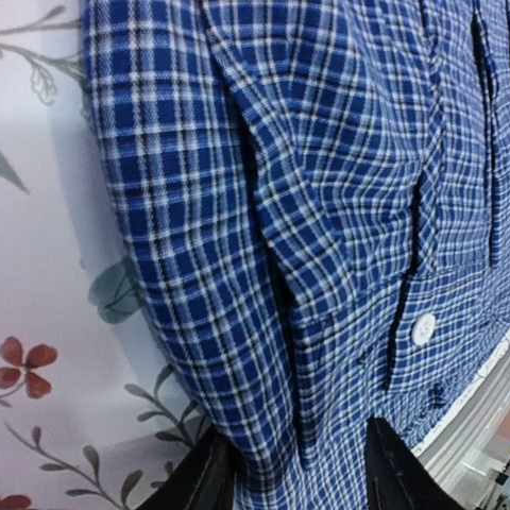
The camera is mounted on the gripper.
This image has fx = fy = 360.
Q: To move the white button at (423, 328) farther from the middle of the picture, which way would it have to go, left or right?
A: right
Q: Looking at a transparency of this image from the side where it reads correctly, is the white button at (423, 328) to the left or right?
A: right
